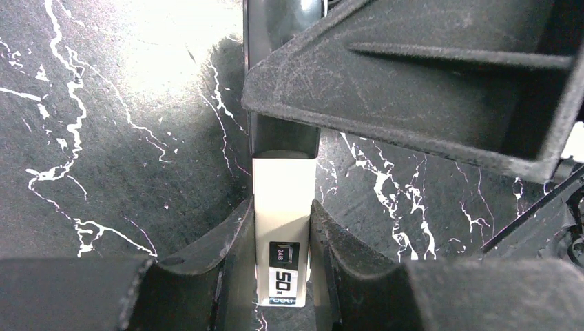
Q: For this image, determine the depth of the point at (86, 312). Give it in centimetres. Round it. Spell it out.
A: Three centimetres
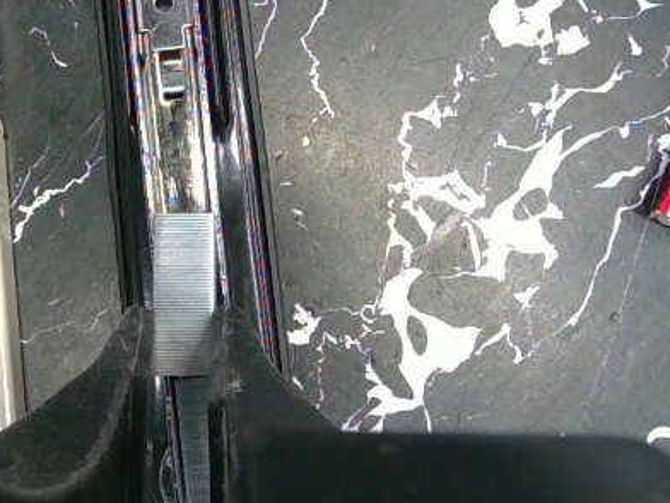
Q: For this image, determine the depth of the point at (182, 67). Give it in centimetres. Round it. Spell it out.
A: Fifteen centimetres
